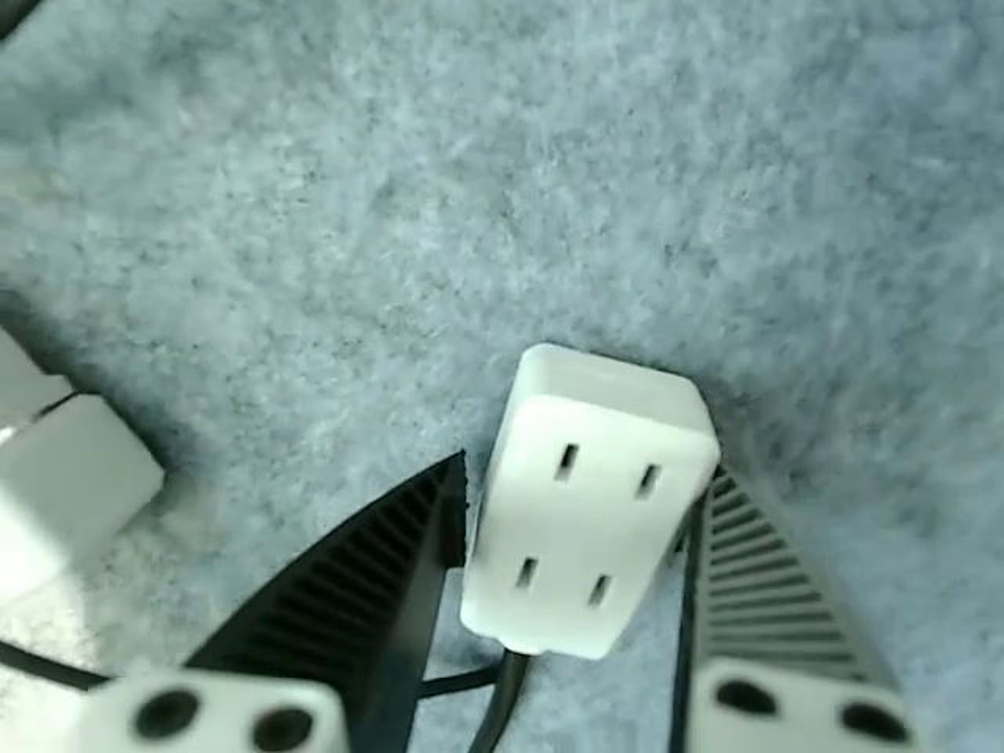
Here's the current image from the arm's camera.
What distance is the white plug at (604, 455) from the camera at, in mm? Format: JSON
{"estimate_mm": 101}

More than 50 mm wide: is that true of the white plug at (604, 455)? Format: JSON
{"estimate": false}

What is the longest dimension of the white plug at (604, 455), in mm? Format: JSON
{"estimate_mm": 50}

